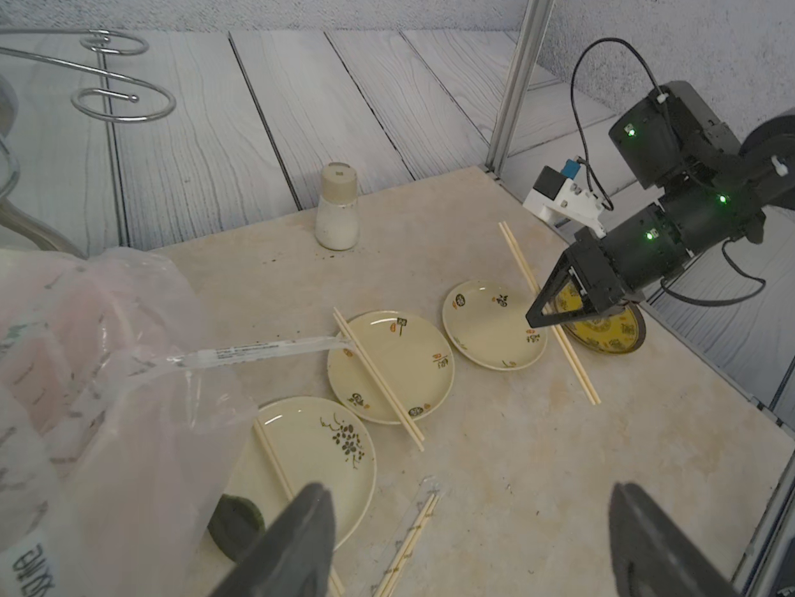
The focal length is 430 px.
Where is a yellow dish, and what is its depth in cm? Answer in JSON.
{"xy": [490, 332], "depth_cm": 59.3}
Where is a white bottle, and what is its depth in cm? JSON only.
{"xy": [337, 225], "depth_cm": 61.0}
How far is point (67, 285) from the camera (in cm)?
22.8
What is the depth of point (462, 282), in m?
0.66
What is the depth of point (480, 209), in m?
0.81
